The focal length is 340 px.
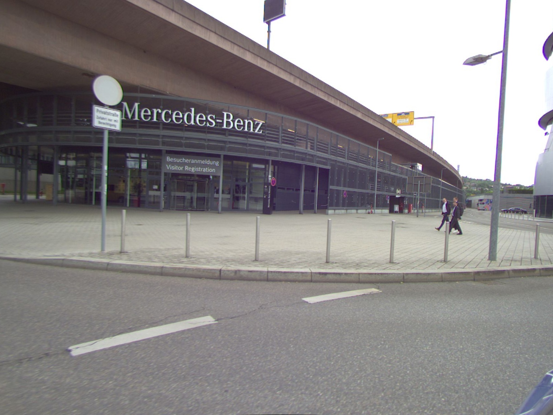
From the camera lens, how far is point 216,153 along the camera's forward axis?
2654cm

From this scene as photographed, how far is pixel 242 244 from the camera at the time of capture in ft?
31.1

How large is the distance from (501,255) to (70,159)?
29.6 meters

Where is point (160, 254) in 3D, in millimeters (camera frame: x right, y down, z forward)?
(-2469, 968, 7392)

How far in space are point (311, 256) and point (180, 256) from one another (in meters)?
2.84

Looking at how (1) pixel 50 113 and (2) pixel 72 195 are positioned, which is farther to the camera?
(2) pixel 72 195

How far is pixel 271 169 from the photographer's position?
30.9m

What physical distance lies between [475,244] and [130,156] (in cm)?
2439

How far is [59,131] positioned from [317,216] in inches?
729

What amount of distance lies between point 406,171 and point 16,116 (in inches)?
1733

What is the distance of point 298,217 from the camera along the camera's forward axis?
23.4 metres

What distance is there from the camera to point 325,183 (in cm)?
3745

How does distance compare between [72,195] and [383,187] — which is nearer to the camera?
[72,195]

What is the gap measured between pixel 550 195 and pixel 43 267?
251 ft

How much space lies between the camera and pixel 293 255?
7768mm

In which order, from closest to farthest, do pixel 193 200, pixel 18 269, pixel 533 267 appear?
pixel 18 269 → pixel 533 267 → pixel 193 200

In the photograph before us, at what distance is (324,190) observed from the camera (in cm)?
3775

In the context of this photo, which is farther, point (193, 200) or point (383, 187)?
point (383, 187)

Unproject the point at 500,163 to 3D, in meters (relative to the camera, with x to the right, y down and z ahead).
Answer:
(5.48, -1.03, 8.30)

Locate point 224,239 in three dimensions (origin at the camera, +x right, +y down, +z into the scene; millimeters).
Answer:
(-1592, 955, 10546)

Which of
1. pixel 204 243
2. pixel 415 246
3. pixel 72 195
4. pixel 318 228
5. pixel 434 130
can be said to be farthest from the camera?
pixel 434 130

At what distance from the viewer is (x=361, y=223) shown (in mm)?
21044

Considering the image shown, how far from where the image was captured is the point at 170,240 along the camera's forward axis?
400 inches
